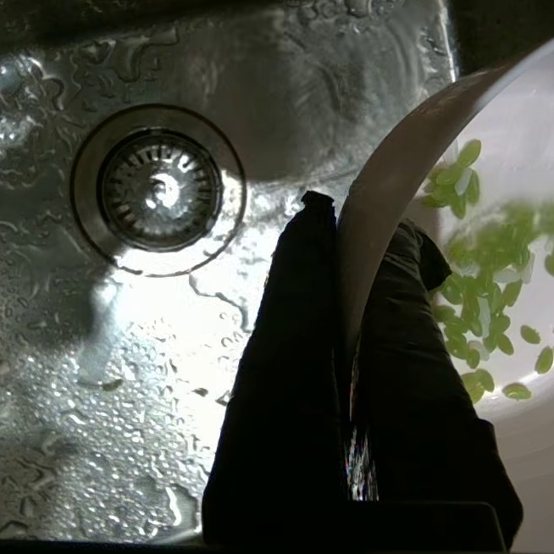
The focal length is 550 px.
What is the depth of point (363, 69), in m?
0.38
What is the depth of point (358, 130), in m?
0.39
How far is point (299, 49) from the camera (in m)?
0.37
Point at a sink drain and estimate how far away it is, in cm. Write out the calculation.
Position in the image: (157, 170)
Edge pixels: (72, 191), (244, 191)
Apparent size = 244 - 72 = 172 px
Physical size ~ 11.3 cm
Depth = focal length * physical size / apparent size = 550 * 11.3 / 172 = 36.1 cm
